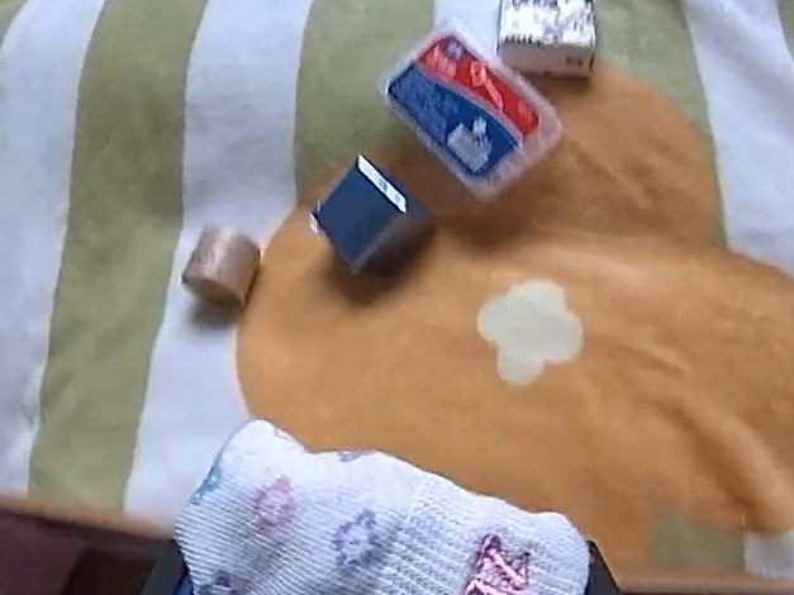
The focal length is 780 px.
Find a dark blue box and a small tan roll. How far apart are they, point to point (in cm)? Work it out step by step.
Dark blue box: pixel (372, 222), depth ≈ 35.1 cm
Small tan roll: pixel (224, 266), depth ≈ 37.2 cm
Difference across the image ≈ 7.4 cm
Depth difference = 37.2 - 35.1 = 2.1 cm
Distance = sqrt(difference across the image^2 + depth difference^2) = sqrt(7.4^2 + 2.1^2) = 7.7 cm
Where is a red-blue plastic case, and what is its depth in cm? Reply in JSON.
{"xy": [471, 110], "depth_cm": 34.5}
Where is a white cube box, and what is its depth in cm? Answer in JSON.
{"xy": [547, 22], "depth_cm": 35.2}
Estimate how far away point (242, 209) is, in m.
0.41
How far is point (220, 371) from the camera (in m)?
0.37
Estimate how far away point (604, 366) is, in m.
0.31
